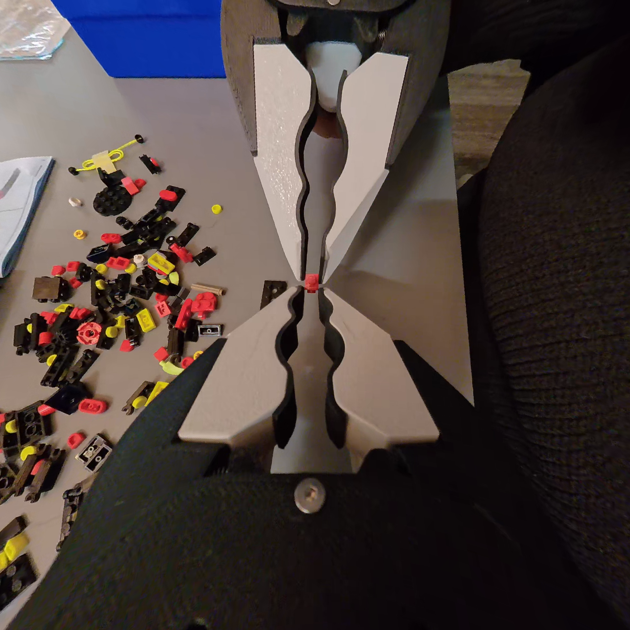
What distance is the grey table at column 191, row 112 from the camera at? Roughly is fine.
About 11 inches.

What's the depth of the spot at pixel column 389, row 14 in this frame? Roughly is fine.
I'd say 4 inches.

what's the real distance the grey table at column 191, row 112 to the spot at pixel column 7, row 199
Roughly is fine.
Around 7 inches, point to point.

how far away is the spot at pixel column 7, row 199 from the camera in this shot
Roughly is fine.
It's about 9 inches away.

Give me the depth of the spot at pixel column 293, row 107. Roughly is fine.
Roughly 5 inches.

